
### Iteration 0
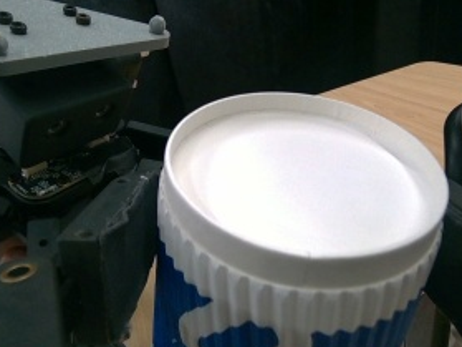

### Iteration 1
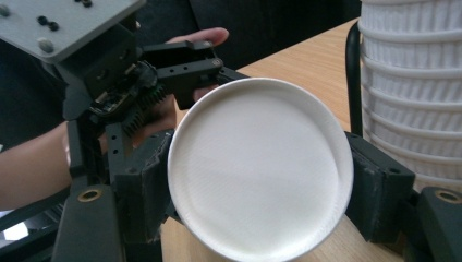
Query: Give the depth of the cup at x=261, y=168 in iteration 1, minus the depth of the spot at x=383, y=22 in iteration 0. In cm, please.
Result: -124.6
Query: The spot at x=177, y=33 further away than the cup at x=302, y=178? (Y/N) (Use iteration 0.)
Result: Y
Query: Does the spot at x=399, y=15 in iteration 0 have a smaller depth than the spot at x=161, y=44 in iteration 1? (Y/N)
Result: N
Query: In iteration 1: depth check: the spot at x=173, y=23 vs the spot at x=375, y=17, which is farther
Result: spot at x=173, y=23
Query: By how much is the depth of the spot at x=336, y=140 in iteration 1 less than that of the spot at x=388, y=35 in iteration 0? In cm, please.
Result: 127.3
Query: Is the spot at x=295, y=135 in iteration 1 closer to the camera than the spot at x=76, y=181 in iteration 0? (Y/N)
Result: Y
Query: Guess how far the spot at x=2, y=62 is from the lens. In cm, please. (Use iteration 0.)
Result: 9.1
